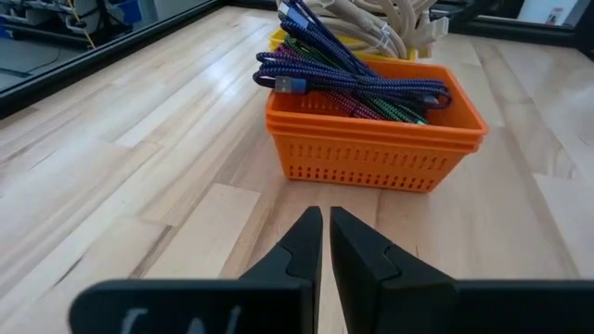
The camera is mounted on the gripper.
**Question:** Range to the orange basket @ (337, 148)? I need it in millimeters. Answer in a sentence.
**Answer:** The distance between the lens and the orange basket @ (337, 148) is 223mm.

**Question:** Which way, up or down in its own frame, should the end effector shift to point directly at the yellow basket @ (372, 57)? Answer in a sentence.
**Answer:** In the gripper frame, the vertical direction toward the yellow basket @ (372, 57) is up.

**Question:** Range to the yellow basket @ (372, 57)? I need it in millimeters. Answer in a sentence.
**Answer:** The distance between the lens and the yellow basket @ (372, 57) is 284mm.

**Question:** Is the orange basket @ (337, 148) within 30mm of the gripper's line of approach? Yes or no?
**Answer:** Yes

